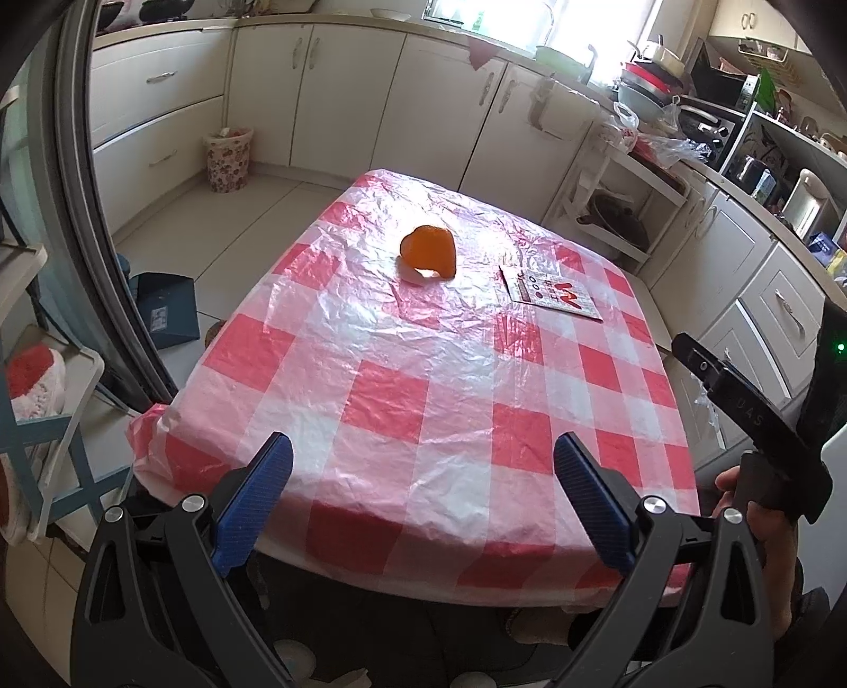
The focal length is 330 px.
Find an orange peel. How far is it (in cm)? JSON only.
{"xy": [429, 252], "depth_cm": 33.8}
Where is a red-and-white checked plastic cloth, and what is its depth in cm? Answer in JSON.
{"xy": [424, 381], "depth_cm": 25.1}
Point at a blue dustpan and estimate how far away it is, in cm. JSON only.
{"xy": [164, 313], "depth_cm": 66.4}
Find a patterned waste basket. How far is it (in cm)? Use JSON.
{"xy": [228, 159], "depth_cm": 98.7}
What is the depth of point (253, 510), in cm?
7.9
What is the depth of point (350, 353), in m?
0.25
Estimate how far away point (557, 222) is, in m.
1.10
